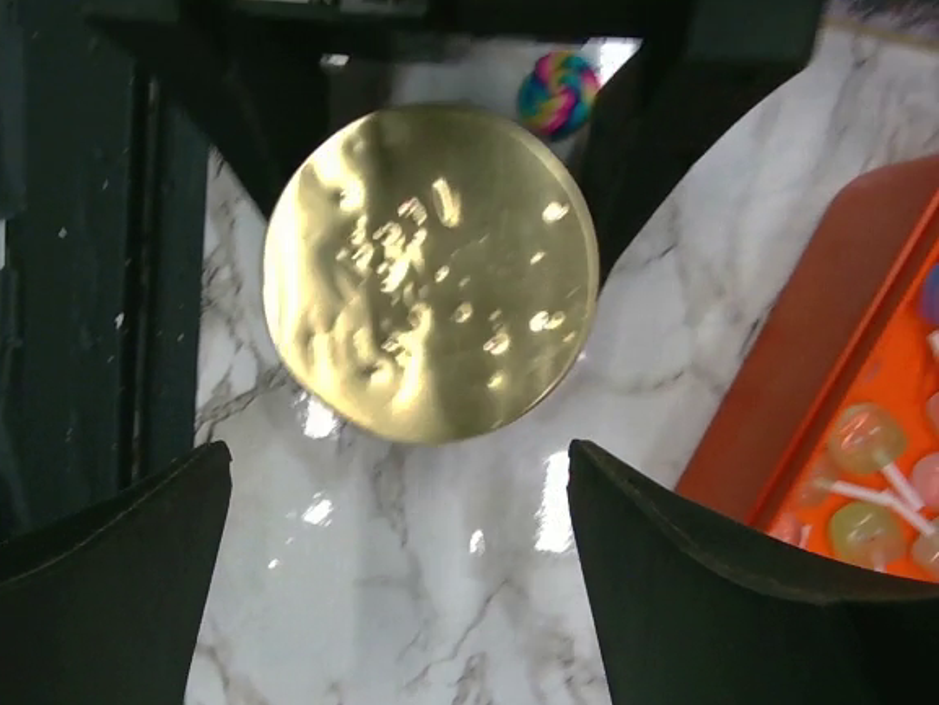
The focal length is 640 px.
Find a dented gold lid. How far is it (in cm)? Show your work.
Position in the image: (430, 272)
Endpoints: (430, 105), (430, 443)
Span in pixels = 443 - 105 = 338 px
Physical span: about 8.1 cm
Depth = focal length * physical span / span in pixels = 640 * 8.1 / 338 = 15.3 cm
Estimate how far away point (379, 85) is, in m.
0.211
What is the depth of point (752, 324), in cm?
21.1
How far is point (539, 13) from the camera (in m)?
0.126
